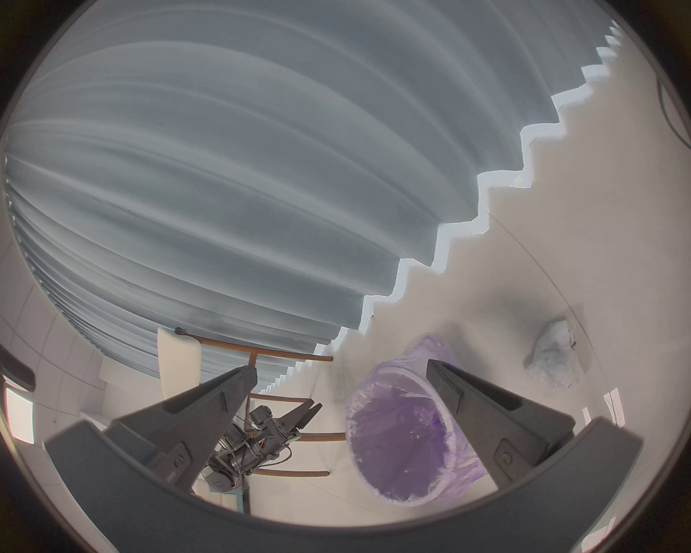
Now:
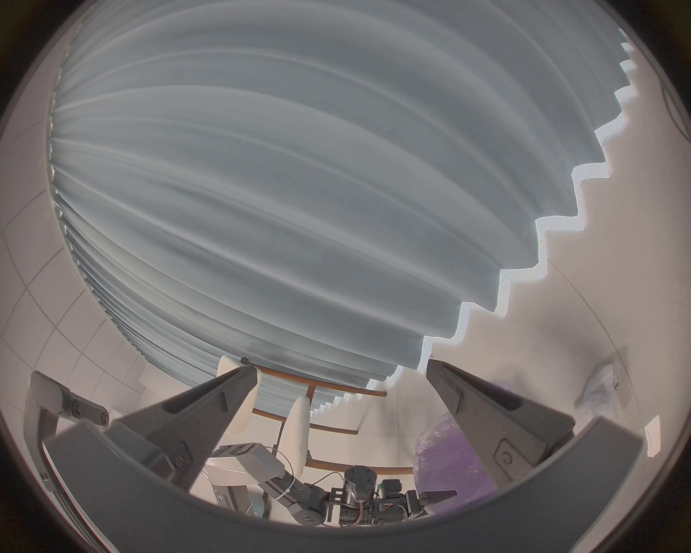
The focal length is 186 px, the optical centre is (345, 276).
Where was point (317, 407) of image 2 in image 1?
[273, 381]
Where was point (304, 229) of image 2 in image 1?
[226, 178]
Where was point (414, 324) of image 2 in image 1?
[354, 283]
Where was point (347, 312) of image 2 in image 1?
[280, 270]
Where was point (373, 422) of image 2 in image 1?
[323, 388]
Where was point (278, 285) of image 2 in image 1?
[206, 244]
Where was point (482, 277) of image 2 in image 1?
[417, 228]
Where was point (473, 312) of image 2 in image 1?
[412, 269]
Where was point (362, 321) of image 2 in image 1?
[296, 280]
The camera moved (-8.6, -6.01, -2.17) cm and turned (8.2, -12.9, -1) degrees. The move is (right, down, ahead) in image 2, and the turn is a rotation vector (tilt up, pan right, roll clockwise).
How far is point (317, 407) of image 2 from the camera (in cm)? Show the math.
Match in image 1: (273, 381)
Lens distortion: too large to triangulate
Estimated depth ~ 150.3 cm
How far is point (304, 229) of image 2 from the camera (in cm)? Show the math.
Match in image 1: (226, 178)
Lens distortion: too large to triangulate
Estimated depth ~ 49.9 cm
